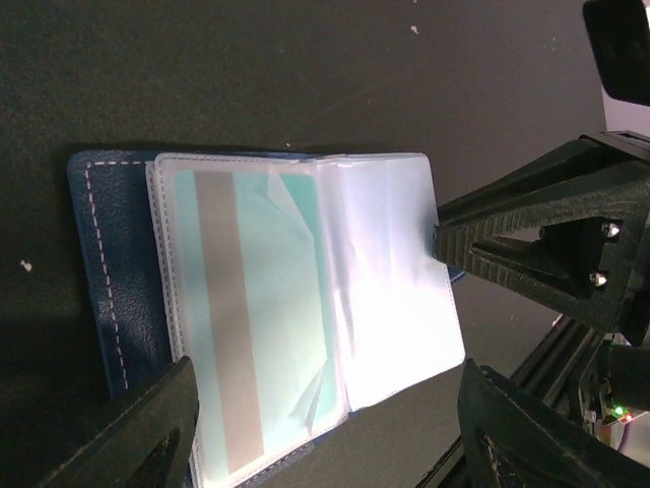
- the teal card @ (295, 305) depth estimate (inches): 5.1
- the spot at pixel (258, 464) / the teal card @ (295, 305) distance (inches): 1.9
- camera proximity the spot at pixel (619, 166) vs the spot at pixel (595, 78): spot at pixel (619, 166)
